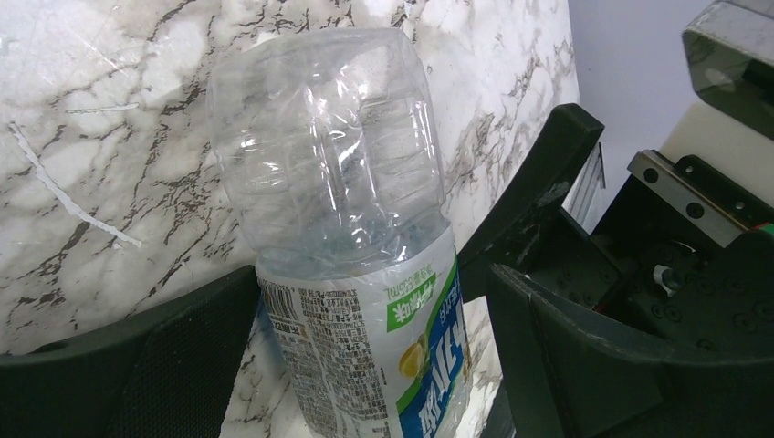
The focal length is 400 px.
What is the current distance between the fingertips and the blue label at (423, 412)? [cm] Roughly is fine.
Distance is 5 cm.
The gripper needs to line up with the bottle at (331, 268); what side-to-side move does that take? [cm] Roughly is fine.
Close to 1 cm left.
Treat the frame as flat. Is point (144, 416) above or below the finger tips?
Point (144, 416) appears below the finger tips in the frame.
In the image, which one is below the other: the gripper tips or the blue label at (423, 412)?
The blue label at (423, 412) appears below the gripper tips in the image.
